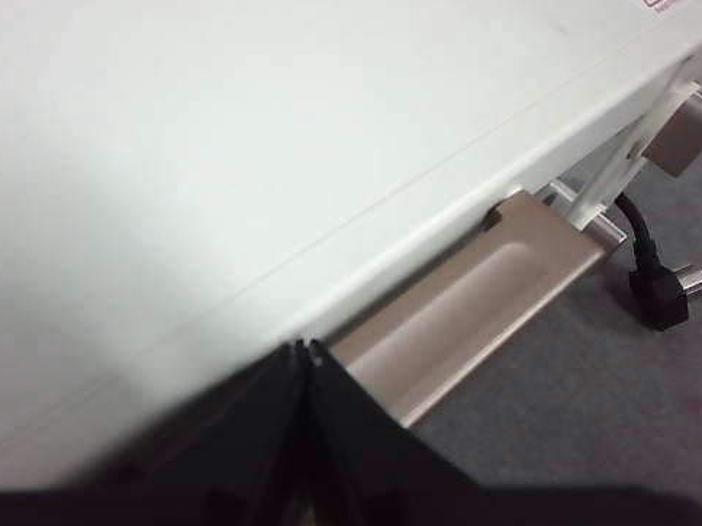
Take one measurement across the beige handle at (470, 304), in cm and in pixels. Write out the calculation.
Physical size ≈ 2.3 cm
Endpoints: (438, 268), (504, 341)
Size in pixels = √((504 - 438)² + (341 - 268)²) = 98 px
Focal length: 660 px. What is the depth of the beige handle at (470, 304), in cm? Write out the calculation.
Distance from the camera = focal length · physical size / size in pixels = 660 · 2.3 / 98 = 15.5 cm
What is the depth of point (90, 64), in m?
0.177
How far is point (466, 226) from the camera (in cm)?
17.1
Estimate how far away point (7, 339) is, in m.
0.129
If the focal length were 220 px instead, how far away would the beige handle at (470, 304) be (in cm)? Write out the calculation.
Distance from the camera = focal length · physical size / size in pixels = 220 · 2.3 / 98 = 5.2 cm
